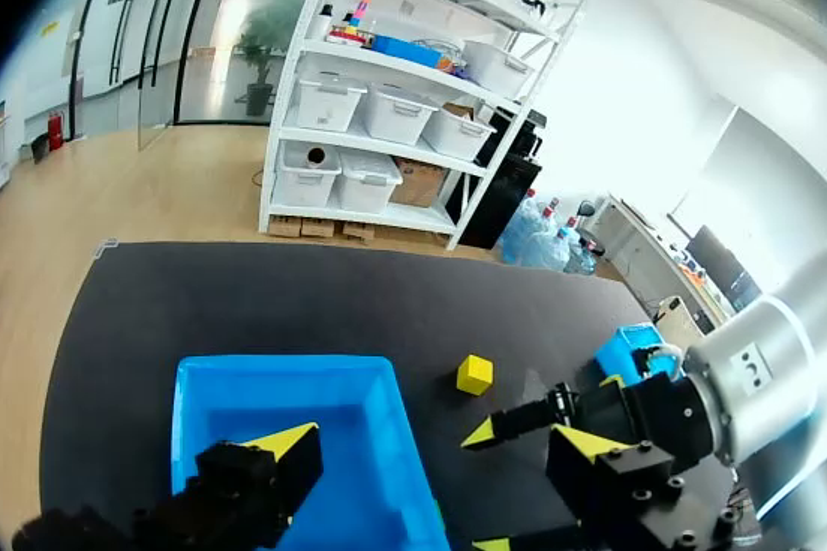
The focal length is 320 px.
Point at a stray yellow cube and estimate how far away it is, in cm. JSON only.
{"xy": [474, 376], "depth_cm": 33.2}
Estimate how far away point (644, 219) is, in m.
2.367
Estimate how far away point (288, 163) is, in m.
1.204
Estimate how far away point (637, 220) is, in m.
2.305
